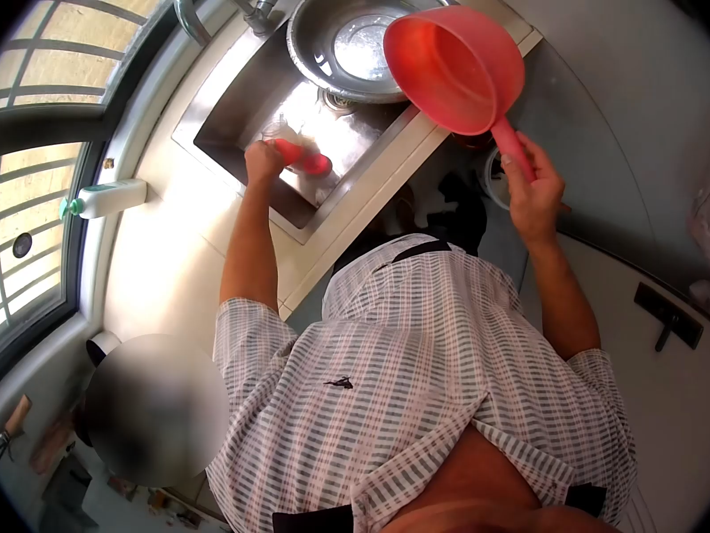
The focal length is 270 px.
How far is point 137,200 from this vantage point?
0.560 meters

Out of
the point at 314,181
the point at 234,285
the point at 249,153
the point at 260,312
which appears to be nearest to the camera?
the point at 260,312

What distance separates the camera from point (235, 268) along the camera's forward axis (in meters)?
0.375

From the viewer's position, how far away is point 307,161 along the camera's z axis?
2.262 feet

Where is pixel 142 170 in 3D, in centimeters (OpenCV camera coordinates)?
(-57.4, -25.9, 53.4)

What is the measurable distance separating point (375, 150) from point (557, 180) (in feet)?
1.148

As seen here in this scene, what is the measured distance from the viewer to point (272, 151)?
48.8 cm

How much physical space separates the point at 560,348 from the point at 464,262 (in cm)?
20.3

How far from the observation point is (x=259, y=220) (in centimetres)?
43.8

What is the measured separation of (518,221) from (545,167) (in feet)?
0.267

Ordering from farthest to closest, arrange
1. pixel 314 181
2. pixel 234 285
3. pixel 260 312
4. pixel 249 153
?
1. pixel 314 181
2. pixel 249 153
3. pixel 234 285
4. pixel 260 312

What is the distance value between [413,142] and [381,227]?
73.6 centimetres

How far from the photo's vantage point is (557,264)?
28.7 cm

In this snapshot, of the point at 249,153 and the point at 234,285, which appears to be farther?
the point at 249,153

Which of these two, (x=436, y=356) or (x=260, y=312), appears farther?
(x=260, y=312)

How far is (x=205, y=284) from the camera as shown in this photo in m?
0.610

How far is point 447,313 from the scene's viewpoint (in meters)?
0.265

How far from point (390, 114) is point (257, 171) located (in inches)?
16.88

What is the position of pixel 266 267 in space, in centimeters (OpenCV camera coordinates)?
(-13.9, 0.1, 41.4)

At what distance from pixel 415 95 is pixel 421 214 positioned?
0.932 m

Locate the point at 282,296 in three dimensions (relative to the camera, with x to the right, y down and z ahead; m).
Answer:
(-0.172, 0.071, 0.628)

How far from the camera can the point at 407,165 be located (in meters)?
0.510
